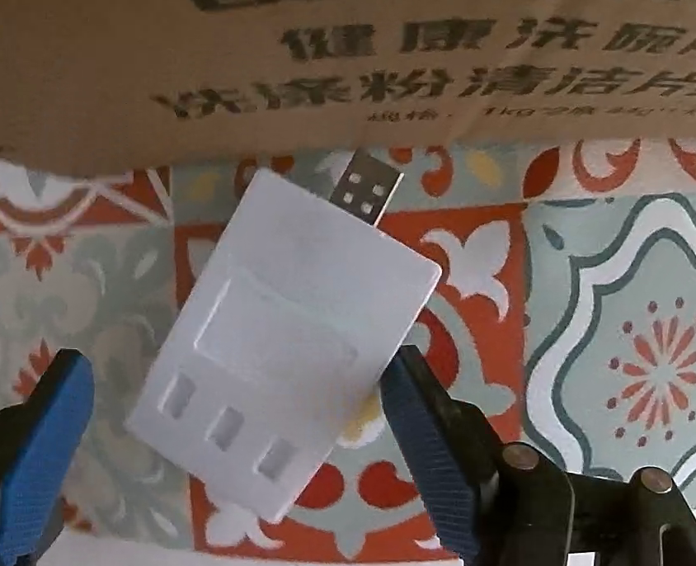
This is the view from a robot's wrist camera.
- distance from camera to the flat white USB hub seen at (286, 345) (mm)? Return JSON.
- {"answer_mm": 113}
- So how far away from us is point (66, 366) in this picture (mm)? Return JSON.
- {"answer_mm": 99}
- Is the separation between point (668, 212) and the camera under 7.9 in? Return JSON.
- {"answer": true}
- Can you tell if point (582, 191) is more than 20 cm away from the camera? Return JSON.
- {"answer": false}
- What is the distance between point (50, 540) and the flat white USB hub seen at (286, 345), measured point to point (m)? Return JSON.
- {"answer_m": 0.097}
